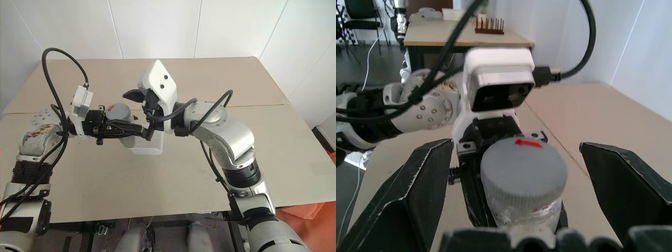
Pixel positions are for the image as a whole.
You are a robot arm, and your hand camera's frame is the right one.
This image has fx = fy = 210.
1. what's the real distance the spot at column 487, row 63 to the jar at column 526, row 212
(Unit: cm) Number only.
8.5
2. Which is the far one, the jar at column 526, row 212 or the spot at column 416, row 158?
jar at column 526, row 212
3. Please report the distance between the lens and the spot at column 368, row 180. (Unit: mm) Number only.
344
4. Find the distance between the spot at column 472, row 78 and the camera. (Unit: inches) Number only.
5.1
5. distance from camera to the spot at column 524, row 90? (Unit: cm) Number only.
14.1
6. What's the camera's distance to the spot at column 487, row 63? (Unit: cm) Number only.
12.4
